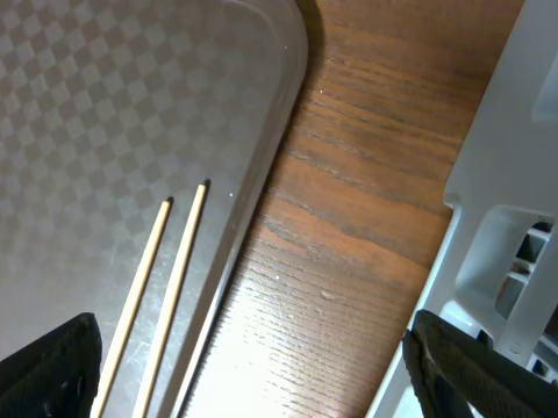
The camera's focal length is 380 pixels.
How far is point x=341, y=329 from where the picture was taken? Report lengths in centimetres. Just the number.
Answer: 22.1
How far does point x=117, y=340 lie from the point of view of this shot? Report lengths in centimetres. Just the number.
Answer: 24.2
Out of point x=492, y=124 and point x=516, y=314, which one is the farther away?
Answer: point x=492, y=124
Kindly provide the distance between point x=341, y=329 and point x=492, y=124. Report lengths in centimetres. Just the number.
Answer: 13.1
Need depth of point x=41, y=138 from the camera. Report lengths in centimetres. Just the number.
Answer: 23.8
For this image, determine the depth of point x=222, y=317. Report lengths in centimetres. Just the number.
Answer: 23.1
